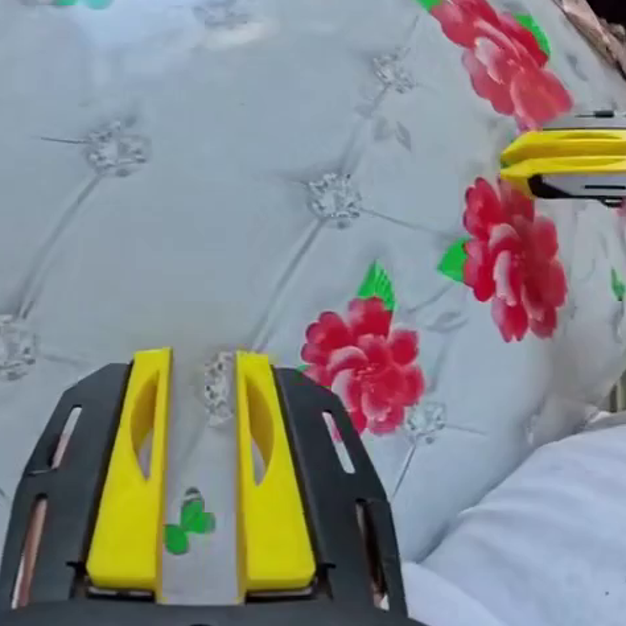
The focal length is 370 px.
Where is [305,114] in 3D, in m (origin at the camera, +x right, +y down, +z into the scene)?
(0.001, -0.127, 0.225)

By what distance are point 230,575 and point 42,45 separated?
35.7 centimetres

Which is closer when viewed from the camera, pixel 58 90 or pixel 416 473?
pixel 58 90

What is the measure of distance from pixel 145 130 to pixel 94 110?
0.035 meters

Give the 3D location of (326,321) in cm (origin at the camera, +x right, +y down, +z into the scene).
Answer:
(0.8, 0.5, 21.7)

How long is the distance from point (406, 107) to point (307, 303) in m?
0.172

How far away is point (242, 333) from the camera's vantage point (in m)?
0.197

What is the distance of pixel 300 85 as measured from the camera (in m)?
0.226

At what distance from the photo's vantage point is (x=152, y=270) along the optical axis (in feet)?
0.593

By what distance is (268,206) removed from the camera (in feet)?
0.686

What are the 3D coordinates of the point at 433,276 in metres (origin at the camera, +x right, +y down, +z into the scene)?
(0.083, -0.025, 0.251)

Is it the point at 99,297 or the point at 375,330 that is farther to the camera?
the point at 375,330

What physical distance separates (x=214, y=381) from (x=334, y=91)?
0.675 feet

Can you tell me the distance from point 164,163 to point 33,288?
100mm

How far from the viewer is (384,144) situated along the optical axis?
247mm

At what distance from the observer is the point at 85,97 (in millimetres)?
171

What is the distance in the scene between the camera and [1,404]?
14.3 centimetres

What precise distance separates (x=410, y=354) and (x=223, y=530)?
156 millimetres

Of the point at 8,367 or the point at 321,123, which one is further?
the point at 321,123

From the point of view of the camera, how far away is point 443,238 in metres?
0.258

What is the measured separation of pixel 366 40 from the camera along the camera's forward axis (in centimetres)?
25.4
